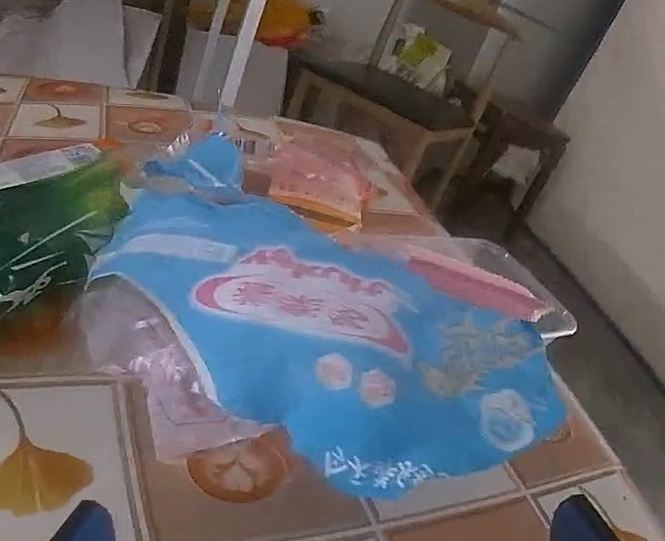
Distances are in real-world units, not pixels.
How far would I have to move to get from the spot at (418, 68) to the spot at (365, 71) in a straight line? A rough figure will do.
64 cm
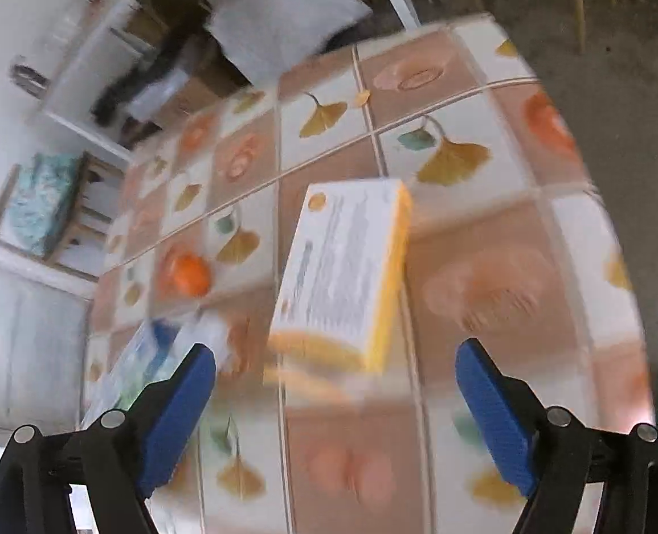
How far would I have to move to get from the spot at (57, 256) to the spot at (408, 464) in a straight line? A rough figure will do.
150 cm
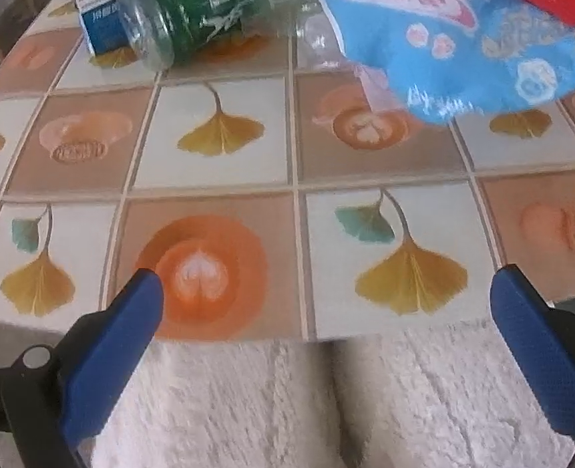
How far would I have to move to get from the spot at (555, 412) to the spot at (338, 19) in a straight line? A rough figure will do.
20 cm
